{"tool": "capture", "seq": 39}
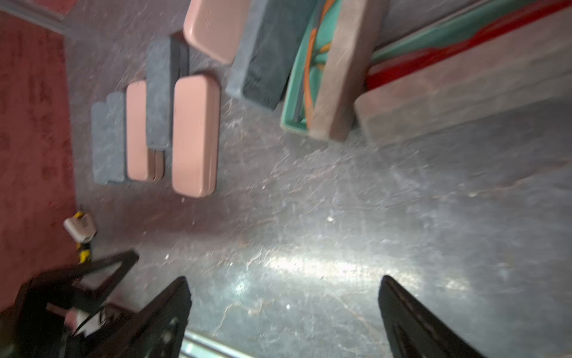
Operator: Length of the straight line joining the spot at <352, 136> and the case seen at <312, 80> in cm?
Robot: 7.1
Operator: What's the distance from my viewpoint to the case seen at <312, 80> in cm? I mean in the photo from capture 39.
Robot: 22.0
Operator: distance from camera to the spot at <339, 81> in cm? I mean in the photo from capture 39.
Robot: 14.1
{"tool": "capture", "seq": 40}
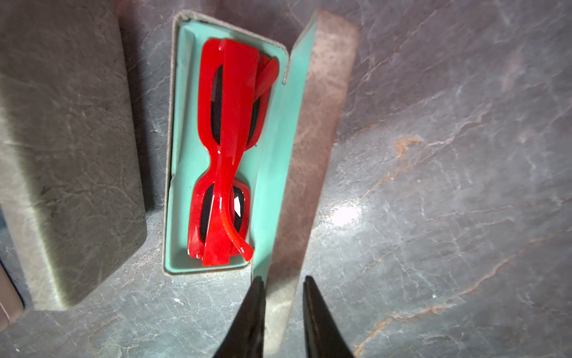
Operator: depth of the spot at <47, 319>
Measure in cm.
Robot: 23.0
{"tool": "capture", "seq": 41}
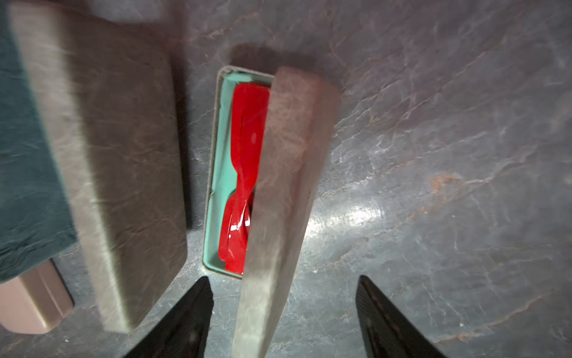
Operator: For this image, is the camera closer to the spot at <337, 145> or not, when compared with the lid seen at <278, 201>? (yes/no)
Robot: no
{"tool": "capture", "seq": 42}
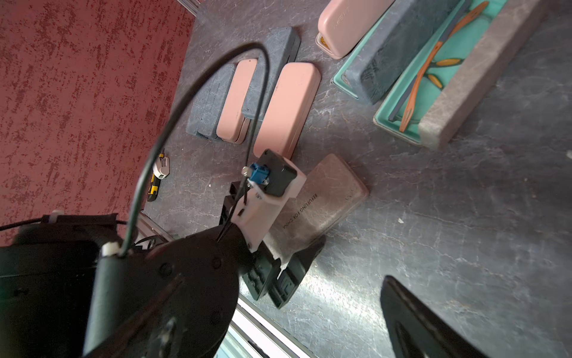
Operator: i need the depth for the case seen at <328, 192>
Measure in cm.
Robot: 26.2
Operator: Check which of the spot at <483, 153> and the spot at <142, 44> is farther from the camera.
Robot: spot at <142, 44>
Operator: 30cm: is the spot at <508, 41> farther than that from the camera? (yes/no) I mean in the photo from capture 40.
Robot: no
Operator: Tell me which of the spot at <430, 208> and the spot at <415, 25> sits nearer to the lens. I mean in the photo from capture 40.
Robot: spot at <415, 25>
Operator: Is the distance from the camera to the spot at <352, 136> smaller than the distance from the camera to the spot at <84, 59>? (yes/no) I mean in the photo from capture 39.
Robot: yes
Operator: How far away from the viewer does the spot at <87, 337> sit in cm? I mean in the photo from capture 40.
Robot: 23.3
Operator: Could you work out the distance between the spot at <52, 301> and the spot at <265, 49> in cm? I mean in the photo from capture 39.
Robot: 30.8
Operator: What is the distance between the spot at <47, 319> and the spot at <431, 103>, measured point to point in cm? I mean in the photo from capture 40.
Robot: 43.5
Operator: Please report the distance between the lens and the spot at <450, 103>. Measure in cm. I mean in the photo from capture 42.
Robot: 15.6
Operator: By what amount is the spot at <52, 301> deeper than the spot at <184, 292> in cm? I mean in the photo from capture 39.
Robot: 10.5
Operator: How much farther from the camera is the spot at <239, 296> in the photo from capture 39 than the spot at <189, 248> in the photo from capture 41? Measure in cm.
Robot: 10.0
